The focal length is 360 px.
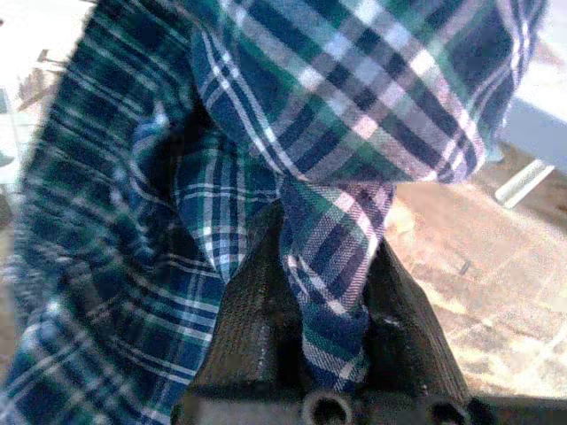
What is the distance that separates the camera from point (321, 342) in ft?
0.194

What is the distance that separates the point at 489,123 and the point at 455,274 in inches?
39.90

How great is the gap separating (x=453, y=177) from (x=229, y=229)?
5.9cm

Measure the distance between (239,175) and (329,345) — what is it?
0.197 ft

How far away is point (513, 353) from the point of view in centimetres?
89.4

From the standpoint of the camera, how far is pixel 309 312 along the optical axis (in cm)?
6.0

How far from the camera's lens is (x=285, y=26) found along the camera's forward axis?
60 millimetres

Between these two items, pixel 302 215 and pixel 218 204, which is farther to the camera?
pixel 218 204

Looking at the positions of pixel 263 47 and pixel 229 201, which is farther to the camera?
pixel 229 201

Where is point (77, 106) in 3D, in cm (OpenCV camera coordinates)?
(-7.2, -3.5, 12.3)

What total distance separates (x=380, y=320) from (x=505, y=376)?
1.023m

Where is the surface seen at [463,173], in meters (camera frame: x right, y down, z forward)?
(0.031, -0.006, 0.063)

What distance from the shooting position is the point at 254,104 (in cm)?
6.3

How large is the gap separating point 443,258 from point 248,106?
3.375 feet

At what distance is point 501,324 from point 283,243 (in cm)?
106.1

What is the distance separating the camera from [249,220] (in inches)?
3.76

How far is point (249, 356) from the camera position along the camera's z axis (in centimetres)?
5.3

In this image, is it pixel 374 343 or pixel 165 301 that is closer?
pixel 374 343

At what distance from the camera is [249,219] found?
0.321ft

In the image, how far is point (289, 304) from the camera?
60 mm

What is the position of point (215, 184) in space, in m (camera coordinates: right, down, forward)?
(-0.021, -0.007, 0.107)
